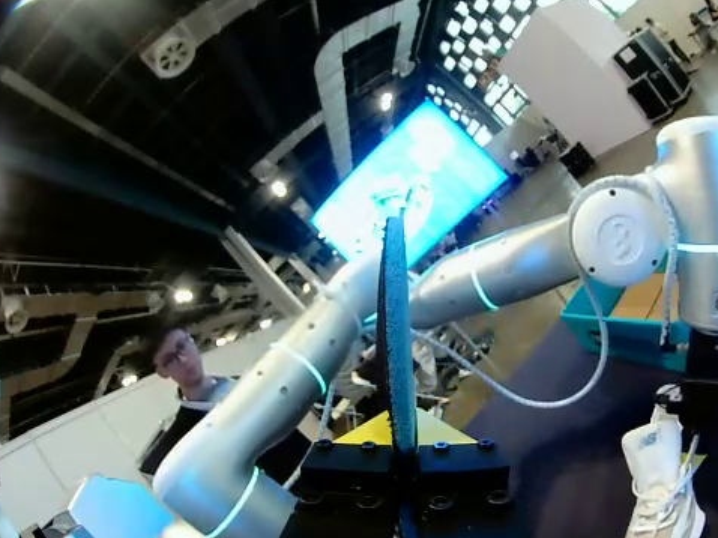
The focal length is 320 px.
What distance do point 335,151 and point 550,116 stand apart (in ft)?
15.779

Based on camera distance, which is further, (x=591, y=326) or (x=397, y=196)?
(x=397, y=196)

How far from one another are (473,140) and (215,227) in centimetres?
595.0

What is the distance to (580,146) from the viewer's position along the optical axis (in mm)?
4559

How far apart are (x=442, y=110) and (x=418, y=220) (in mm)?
657

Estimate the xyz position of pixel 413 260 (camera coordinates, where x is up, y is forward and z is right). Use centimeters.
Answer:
(5.0, 183.2, 31.9)

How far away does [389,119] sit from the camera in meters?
7.427

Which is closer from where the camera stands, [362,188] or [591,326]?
[591,326]

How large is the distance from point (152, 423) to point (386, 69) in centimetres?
763.4

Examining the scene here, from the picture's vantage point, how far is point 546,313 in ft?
7.947

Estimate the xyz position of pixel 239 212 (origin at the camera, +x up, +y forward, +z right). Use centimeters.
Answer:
(130.4, 682.4, -275.1)

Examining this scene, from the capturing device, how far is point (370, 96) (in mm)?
6514

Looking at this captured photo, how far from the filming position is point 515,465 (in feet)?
1.802

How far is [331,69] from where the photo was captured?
17.244ft

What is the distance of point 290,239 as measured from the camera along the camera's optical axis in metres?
7.694

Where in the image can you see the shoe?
[657, 505]

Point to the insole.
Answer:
[394,325]

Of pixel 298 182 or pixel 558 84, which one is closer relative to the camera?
pixel 558 84

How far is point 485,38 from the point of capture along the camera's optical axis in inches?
196.87
